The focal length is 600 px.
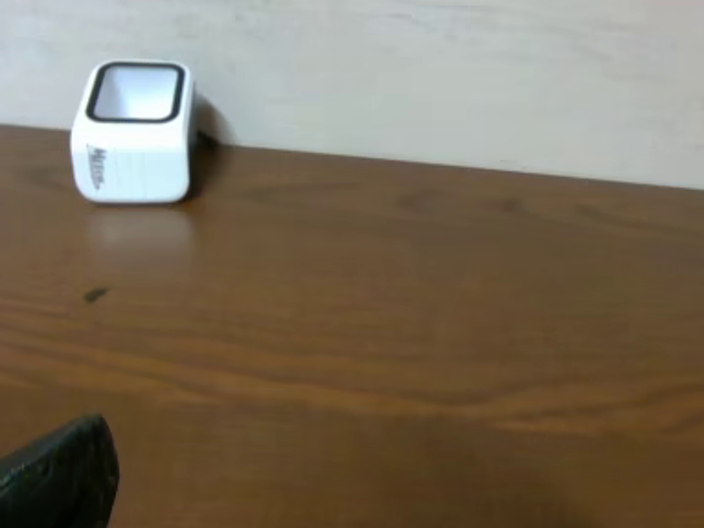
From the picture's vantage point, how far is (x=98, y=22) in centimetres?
58.1

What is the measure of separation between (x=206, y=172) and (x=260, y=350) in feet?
0.855

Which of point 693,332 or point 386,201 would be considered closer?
point 693,332

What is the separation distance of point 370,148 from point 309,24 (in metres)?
0.133

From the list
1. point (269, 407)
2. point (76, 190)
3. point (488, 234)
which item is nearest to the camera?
point (269, 407)

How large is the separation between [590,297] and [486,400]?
0.467ft

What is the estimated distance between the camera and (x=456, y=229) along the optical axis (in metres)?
0.501

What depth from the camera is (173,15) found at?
569 mm

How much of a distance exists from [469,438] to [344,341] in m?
0.102

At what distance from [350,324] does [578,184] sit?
0.329 m

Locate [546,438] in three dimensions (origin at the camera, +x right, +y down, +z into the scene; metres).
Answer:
(0.105, 0.094, 0.314)

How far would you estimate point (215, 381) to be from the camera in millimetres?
344

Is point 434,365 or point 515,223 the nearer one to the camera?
point 434,365

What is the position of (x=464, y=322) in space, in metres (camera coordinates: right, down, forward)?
(0.076, 0.039, 0.397)

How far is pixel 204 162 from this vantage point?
589 mm

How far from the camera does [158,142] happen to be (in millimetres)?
489

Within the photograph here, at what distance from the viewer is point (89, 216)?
1.616 ft

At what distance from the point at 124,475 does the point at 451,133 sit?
43.5 cm

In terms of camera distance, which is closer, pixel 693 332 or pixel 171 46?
pixel 693 332

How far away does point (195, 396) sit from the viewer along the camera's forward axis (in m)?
0.335

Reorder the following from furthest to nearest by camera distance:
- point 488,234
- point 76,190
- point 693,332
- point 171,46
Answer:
point 171,46
point 76,190
point 488,234
point 693,332

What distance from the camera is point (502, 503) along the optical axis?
0.924 feet

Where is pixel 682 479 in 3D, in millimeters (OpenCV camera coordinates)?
(169, 110, 293)
